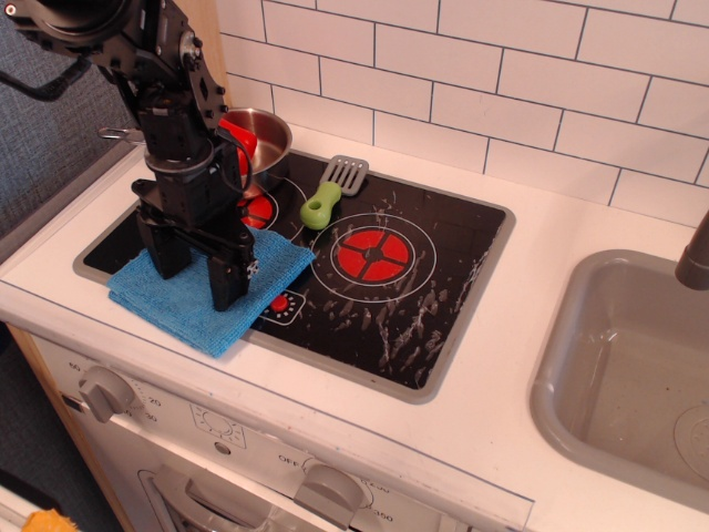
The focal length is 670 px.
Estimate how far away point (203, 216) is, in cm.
41.0
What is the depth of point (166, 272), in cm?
46.8
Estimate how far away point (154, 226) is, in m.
0.441
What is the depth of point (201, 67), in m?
0.352
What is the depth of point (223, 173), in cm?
40.9
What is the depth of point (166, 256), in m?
0.462
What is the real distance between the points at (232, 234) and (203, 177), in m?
0.038
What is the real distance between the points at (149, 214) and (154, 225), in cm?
0.9
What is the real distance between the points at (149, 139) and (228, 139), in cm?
5.0
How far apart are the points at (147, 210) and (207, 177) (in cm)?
6.9
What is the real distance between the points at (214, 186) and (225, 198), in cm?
1.5
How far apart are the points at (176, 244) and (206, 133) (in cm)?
11.1
